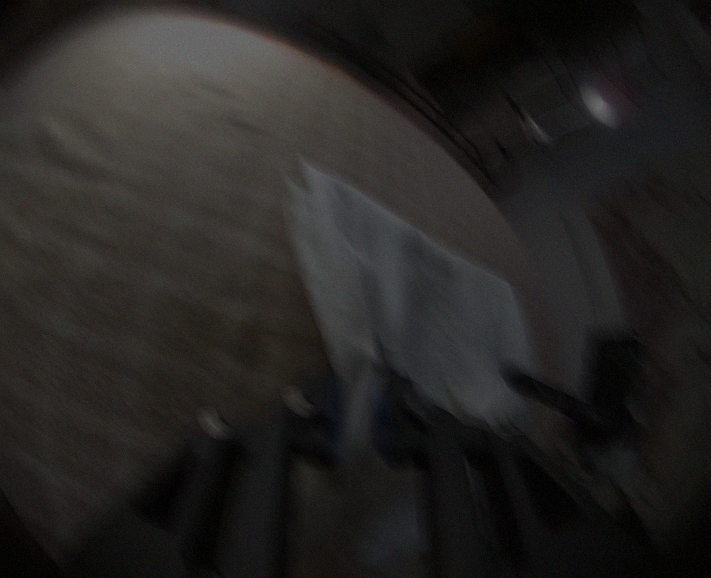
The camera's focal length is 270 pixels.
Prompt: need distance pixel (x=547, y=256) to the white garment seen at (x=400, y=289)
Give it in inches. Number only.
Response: 54.4

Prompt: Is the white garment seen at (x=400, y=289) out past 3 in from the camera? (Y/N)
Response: Y.

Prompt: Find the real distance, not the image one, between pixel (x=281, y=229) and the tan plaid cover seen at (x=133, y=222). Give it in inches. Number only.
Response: 3.5

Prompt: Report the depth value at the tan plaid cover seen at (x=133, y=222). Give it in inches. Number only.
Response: 4.1

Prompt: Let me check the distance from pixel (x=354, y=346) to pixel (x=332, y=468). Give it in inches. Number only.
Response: 1.9

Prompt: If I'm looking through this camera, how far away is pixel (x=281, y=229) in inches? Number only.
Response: 6.3

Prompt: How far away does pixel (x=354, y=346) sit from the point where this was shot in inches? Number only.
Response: 4.1

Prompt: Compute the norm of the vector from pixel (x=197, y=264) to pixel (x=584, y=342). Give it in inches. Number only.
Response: 54.1

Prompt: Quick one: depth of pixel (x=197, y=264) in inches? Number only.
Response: 4.8

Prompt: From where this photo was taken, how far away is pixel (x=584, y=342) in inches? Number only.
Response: 35.2

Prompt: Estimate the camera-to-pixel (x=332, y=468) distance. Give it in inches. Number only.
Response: 3.3

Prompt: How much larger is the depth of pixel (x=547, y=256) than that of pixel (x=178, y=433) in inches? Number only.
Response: 42.2

